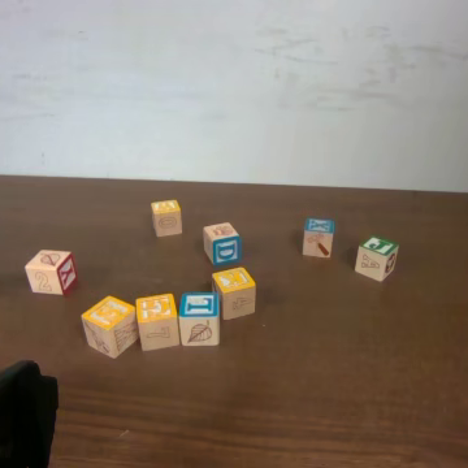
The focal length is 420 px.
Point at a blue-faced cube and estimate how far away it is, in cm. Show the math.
Location: (221, 238)
Endpoints: (204, 247), (241, 241)
Span in pixels = sqrt((241 - 204)^2 + (247 - 241)^2) = 37 px
Physical span ≈ 3.9 cm
Distance = focal length * physical span / span in pixels = 420 * 3.9 / 37 = 44.3 cm
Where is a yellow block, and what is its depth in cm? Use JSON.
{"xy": [112, 311], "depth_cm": 33.2}
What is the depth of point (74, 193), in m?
0.60
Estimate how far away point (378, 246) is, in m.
0.42
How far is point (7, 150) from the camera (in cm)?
63.3
